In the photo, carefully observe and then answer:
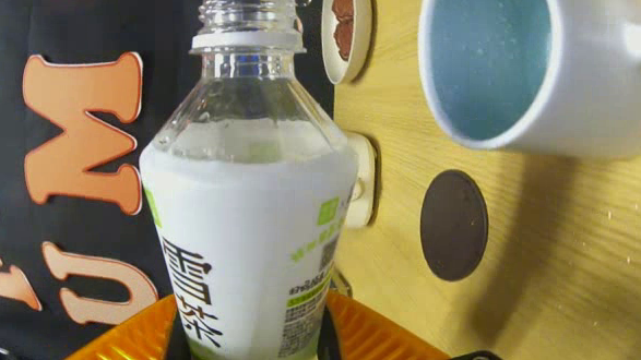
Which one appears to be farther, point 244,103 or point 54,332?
point 54,332

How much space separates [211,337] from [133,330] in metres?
0.029

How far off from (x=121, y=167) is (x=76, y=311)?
1.660 feet

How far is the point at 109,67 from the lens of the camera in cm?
56.3

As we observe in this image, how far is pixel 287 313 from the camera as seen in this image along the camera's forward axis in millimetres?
97

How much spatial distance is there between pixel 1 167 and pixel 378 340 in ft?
2.936

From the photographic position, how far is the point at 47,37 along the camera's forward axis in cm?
52.7

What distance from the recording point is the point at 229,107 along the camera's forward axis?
83mm

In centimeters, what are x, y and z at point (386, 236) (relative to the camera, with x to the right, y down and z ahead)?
(8.1, 7.8, 42.6)

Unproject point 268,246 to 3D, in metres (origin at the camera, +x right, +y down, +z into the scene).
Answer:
(-0.012, 0.018, 0.081)

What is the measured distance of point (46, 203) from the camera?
24.59 inches

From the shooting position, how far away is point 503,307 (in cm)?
20.5

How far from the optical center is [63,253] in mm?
663

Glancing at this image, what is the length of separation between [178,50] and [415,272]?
1.882 feet

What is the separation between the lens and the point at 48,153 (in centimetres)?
58.8

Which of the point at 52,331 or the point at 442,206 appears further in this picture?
the point at 52,331

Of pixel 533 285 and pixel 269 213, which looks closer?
pixel 269 213

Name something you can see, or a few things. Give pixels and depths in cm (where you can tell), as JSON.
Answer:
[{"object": "white cup", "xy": [543, 51]}, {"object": "wooden table", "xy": [592, 261]}, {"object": "dark round coaster", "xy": [453, 226], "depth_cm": 28.6}, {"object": "clear plastic bottle", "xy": [248, 216]}]
